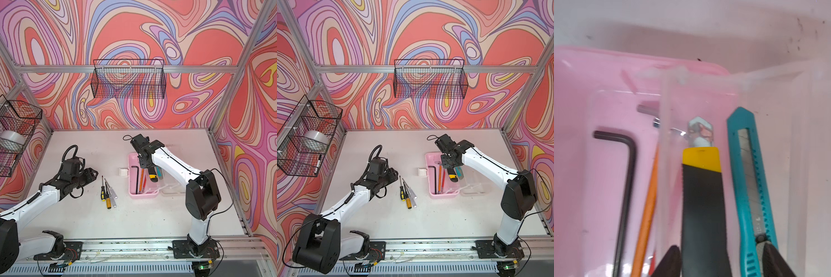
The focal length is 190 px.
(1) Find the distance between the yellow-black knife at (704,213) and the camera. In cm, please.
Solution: 13.9 cm
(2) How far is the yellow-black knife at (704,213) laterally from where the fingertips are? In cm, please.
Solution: left by 0.9 cm
